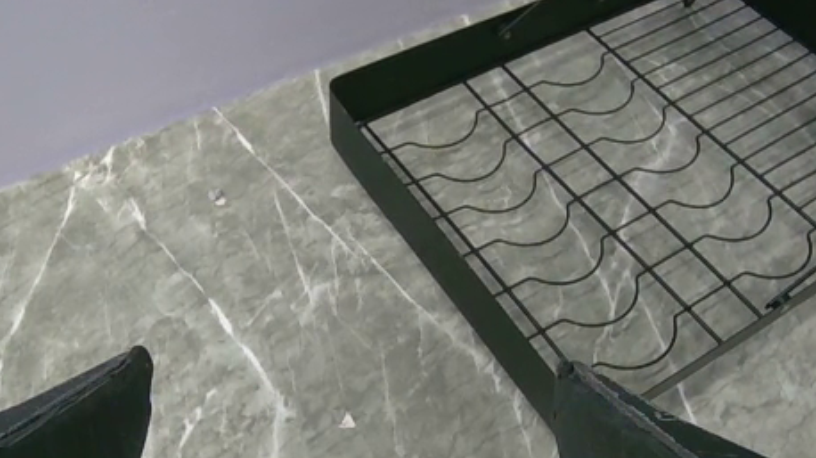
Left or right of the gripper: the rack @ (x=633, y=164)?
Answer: right
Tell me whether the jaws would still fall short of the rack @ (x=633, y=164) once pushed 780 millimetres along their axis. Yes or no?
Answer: no
